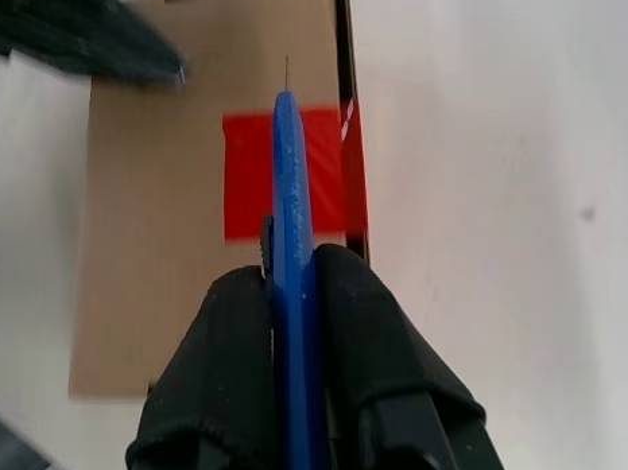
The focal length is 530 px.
Could you estimate how far the point at (539, 261) is from the camera (cm)?
21.5 cm
please estimate depth for the point at (549, 239)
(in cm)
21.7 cm
Straight-line distance, the point at (387, 181) to the point at (549, 239) (cm)?
6.7 cm
How far off is the point at (500, 230) from whoever took this picture (cm)?
22.0 cm
At what distance from the camera does the point at (531, 139) appear (cm)?
22.7 cm
